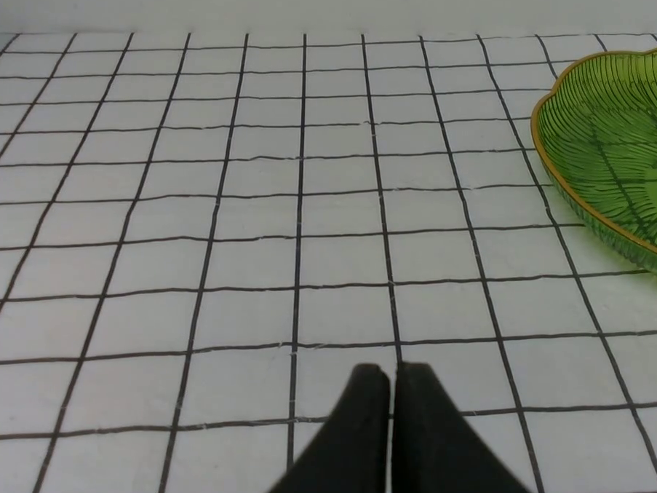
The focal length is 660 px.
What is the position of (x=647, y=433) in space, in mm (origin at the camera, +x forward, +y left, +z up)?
(256, -128, -75)

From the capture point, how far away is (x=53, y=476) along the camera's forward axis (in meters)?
0.258

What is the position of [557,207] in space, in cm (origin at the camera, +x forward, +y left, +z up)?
(36.5, -13.0, 2.2)

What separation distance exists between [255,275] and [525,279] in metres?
0.136

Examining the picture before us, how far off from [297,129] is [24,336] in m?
0.208

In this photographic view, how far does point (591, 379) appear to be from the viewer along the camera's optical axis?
27.6 cm

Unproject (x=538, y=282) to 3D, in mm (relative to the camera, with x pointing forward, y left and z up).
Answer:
(321, -105, -18)

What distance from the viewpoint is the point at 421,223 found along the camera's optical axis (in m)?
0.359

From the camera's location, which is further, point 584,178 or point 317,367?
point 584,178

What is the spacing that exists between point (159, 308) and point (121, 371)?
3.8 cm

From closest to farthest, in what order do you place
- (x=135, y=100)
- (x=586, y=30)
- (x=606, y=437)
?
(x=606, y=437)
(x=135, y=100)
(x=586, y=30)

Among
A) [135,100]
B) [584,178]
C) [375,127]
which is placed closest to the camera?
[584,178]

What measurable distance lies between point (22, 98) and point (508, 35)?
0.371 m

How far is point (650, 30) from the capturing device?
0.527 meters

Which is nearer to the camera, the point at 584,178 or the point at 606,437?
the point at 606,437

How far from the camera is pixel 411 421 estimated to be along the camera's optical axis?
92 mm

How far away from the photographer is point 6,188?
39.8 cm

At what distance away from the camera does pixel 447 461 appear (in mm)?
81

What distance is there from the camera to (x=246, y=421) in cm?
27.1

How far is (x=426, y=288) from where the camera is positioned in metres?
0.322

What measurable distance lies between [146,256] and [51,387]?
0.277 feet

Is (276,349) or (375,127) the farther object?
(375,127)

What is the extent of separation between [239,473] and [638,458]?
0.154 m
